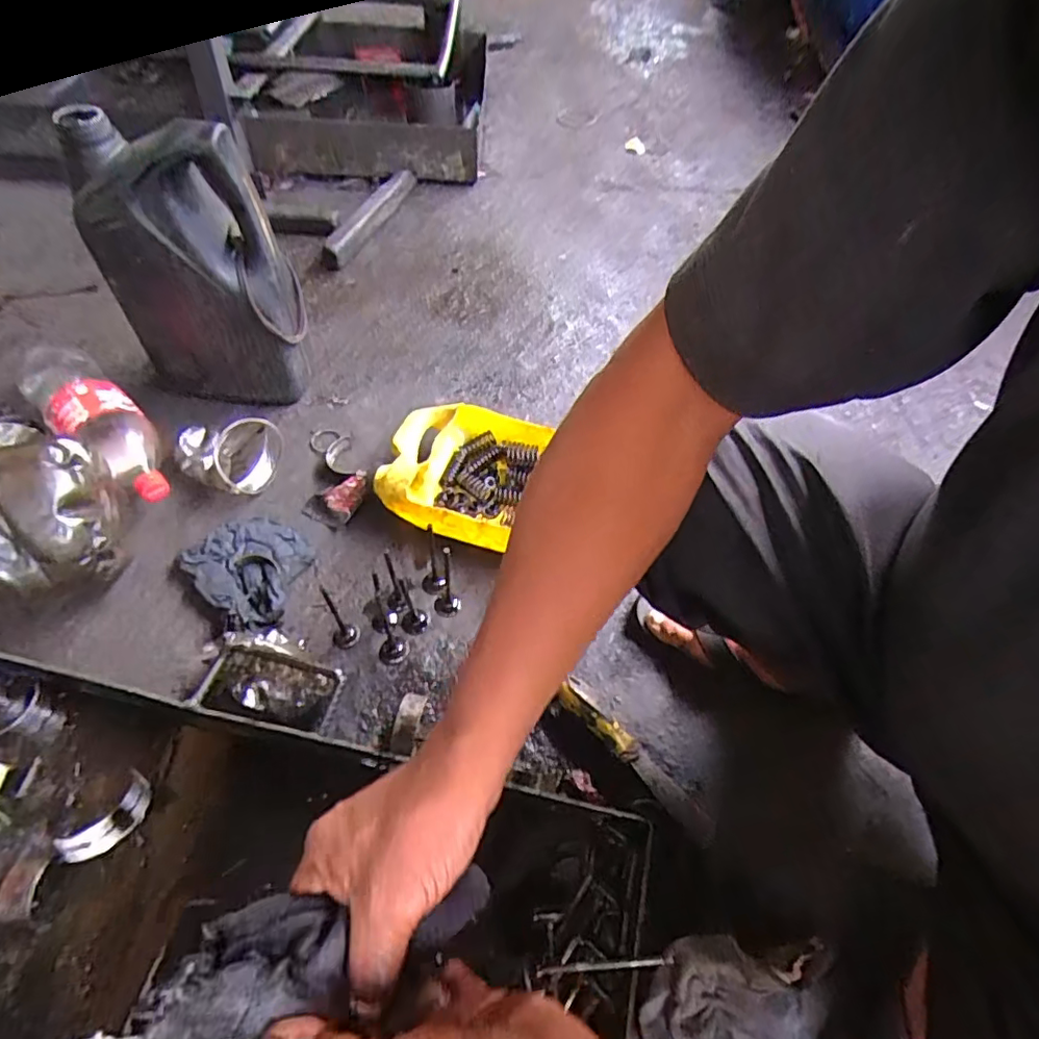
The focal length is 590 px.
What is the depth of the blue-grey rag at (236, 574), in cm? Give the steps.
Edges: (205, 536), (281, 622)
Real size ≈ 13.1 cm
Apparent size = √((281 - 205)² + (622 - 536)²) = 115 px
Depth = focal length × real size / apparent size = 590 × 13.1 / 115 = 67.2 cm
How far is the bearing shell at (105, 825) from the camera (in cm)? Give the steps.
Edges: (61, 862), (150, 783)
Real size ≈ 10.3 cm
Apparent size = √((150 - 61)² + (862 - 783)²) = 119 px
Depth = focal length × real size / apparent size = 590 × 10.3 / 119 = 51.1 cm
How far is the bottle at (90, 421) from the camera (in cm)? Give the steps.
Edges: (25, 353), (170, 493)
Real size ≈ 25.3 cm
Apparent size = √((170 - 25)² + (493 - 353)²) = 202 px
Depth = focal length × real size / apparent size = 590 × 25.3 / 202 = 73.9 cm
